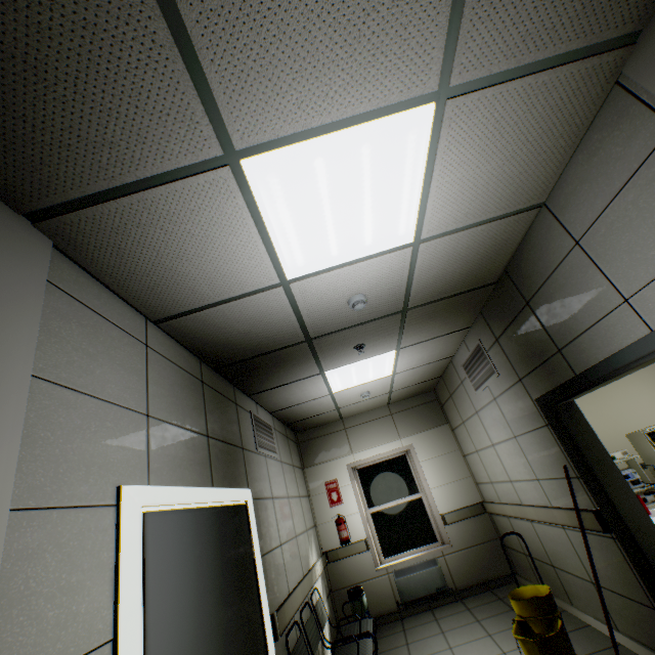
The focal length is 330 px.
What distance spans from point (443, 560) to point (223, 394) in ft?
16.3

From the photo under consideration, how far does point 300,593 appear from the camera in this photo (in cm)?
368

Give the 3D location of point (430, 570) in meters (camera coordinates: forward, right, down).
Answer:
(5.41, 1.70, 4.01)

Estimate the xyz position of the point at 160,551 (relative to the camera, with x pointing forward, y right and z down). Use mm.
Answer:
(1703, -870, 1163)

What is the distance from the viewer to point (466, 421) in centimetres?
547

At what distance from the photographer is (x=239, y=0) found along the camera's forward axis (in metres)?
1.05

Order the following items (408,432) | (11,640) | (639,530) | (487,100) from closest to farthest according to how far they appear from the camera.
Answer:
(11,640) < (487,100) < (639,530) < (408,432)

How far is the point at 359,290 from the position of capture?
8.94 ft

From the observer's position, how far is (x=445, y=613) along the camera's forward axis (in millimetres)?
4945

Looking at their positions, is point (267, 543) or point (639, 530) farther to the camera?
point (267, 543)

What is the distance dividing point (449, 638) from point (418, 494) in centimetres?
212

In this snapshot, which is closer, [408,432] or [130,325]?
[130,325]

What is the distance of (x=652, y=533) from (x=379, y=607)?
14.6 feet

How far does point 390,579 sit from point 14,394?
6305 millimetres

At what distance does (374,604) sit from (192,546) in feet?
16.3

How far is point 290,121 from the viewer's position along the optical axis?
4.65 ft

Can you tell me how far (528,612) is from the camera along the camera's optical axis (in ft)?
10.2

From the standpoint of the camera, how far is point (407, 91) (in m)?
1.44

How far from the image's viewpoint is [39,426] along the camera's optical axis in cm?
127

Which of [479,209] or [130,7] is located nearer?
[130,7]

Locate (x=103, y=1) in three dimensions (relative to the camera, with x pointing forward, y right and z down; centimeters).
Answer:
(98, -67, -97)

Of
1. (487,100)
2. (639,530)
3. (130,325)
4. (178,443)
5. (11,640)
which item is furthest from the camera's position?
(639,530)

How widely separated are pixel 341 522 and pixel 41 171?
6.23 meters
